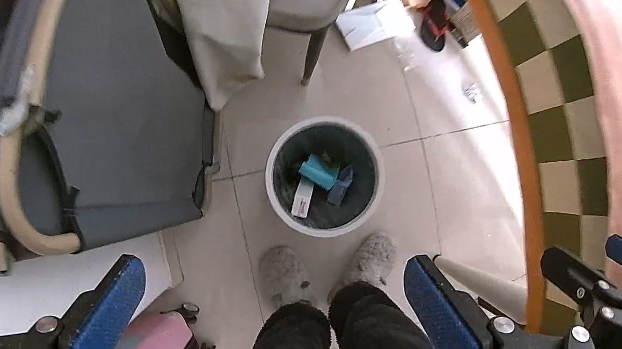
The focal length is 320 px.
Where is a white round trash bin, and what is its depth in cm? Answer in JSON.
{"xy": [335, 137], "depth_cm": 70.9}
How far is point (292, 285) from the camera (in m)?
0.80
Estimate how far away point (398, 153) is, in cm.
90.1
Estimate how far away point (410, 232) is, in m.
0.88
